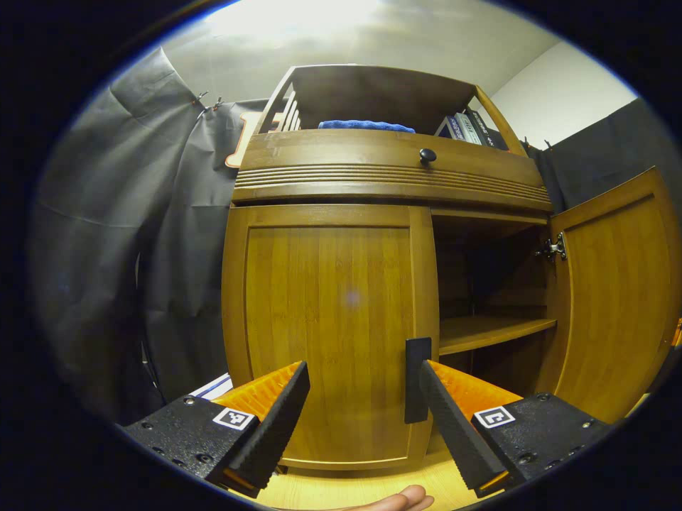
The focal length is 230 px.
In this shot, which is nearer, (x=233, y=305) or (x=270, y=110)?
(x=233, y=305)

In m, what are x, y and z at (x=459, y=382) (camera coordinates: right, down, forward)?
(0.066, 0.084, 0.098)

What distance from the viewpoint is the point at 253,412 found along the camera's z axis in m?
0.077

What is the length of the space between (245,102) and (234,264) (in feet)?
3.048

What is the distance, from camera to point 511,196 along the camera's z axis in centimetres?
27.9

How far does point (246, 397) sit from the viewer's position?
0.299 ft

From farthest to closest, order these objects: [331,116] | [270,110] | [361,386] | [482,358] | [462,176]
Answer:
[331,116] > [482,358] > [270,110] > [462,176] > [361,386]

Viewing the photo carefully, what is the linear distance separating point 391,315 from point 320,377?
0.123 meters

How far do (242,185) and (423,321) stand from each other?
1.017 feet

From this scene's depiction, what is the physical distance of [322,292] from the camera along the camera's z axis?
25.9 centimetres

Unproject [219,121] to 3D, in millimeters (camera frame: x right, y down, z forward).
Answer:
(-521, -619, 677)

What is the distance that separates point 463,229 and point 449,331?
21.4cm

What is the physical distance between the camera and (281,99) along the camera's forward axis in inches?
15.68

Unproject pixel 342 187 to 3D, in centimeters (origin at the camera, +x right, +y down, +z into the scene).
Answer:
(0.0, -10.0, 27.9)

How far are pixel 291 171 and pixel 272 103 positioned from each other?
25.1 cm

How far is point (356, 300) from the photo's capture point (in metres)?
0.258

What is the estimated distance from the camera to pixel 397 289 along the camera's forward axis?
26.1 centimetres

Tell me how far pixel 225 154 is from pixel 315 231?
26.51 inches

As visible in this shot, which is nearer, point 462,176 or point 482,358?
point 462,176

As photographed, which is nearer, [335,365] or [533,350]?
[335,365]

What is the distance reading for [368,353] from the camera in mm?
245

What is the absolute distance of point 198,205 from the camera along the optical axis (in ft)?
2.017

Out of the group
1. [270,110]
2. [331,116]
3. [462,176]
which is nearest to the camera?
[462,176]
